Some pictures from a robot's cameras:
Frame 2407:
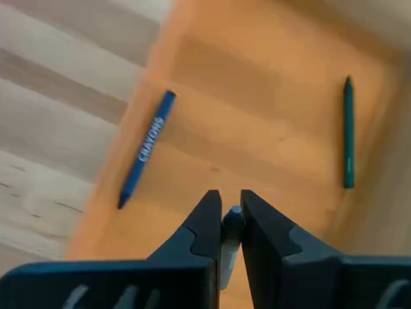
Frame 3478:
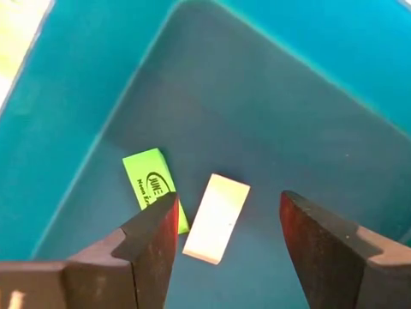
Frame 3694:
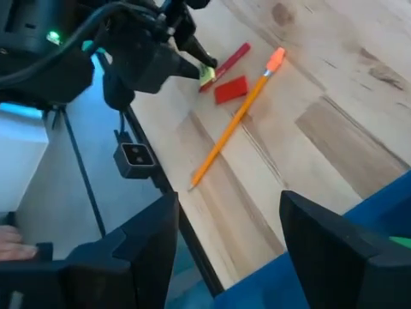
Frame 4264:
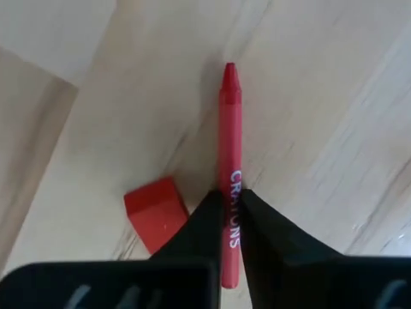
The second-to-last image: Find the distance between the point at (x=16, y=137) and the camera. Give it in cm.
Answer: 262.7
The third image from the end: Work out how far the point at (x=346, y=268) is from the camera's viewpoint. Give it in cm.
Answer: 6.5
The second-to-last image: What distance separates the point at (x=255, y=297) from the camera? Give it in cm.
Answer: 28.5
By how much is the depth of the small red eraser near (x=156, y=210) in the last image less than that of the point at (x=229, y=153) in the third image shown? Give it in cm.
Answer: 24.3
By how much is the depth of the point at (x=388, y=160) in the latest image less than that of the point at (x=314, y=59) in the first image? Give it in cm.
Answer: 13.7
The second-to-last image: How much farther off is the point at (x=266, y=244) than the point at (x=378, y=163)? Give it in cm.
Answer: 5.9
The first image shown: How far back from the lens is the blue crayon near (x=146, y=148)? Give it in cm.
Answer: 19.0
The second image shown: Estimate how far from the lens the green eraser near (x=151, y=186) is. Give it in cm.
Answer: 14.4
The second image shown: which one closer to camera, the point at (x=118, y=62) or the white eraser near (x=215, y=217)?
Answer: point at (x=118, y=62)
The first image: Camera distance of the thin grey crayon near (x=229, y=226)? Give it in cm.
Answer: 9.4
